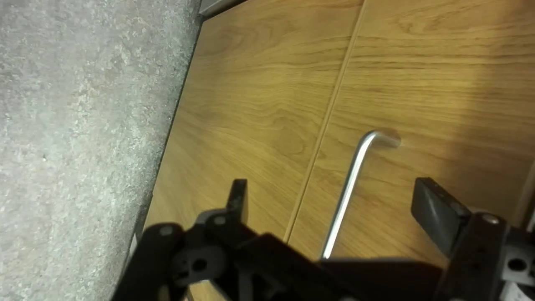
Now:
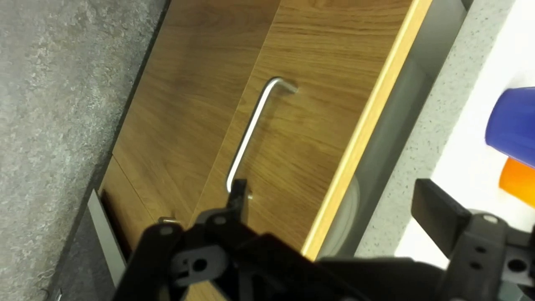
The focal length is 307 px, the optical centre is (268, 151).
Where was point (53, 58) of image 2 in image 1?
[93, 104]
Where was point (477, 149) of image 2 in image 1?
out of view
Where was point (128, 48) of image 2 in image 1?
[163, 85]
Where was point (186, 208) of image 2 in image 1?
hidden
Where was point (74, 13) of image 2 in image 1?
[109, 57]
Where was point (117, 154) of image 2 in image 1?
[156, 195]
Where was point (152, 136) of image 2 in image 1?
[184, 176]
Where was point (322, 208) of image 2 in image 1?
out of view
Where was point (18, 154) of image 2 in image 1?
[66, 201]
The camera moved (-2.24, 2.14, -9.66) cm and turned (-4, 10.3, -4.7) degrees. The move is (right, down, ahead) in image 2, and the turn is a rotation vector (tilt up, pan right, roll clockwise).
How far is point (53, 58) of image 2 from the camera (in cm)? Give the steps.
In image 1: (93, 104)
Lens distortion: small
Corrected for the turn = (93, 104) rotated by (4, -10.3, 4.7) degrees = (13, 55)
Shift in x = 13 - 53 = -40 px
Pixels from centre = 13 - 268 = -255 px
Depth = (focal length * move right - pixels from centre * move ahead) / shift = (307 * (-2.24) - (-255) * (-9.66)) / (-40) = (-687.68 - 2463.3) / (-40) = -3150.98 / (-40) = 78.8 cm
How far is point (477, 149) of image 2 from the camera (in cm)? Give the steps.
In image 1: out of view, so can't triangulate
Depth by eye ~ 25.5 cm
